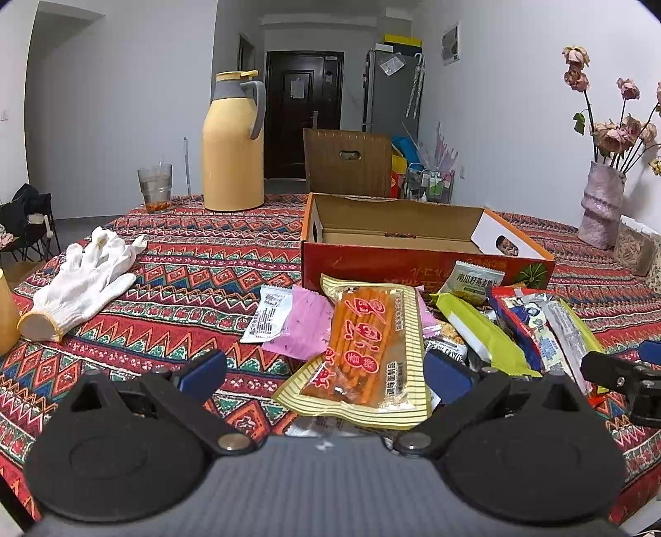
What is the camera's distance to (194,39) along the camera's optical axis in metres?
1.97

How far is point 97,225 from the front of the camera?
2.68 m

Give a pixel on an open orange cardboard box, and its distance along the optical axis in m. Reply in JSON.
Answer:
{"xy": [413, 257], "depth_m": 0.311}

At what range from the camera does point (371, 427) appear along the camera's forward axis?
0.17m

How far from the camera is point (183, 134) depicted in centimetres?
240.4

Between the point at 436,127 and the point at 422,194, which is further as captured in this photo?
the point at 436,127

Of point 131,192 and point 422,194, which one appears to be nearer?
point 422,194

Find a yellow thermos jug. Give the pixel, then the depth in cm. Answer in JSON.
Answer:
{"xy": [233, 140], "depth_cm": 56.2}

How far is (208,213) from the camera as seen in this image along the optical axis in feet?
2.03

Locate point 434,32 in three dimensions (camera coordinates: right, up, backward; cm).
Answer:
(99.0, 221.8, -203.9)

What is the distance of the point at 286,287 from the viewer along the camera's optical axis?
36.1cm

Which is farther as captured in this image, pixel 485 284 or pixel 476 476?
pixel 485 284

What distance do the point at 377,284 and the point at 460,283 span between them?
85mm

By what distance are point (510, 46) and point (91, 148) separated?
366.6cm

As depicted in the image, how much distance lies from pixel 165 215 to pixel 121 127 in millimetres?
2721

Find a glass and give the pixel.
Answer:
(155,184)

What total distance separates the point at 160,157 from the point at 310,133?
2.09 metres

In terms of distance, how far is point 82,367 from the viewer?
0.21 metres

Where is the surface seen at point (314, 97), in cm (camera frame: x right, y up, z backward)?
(-17.4, 273.7, -417.8)

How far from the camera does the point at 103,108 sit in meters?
2.16
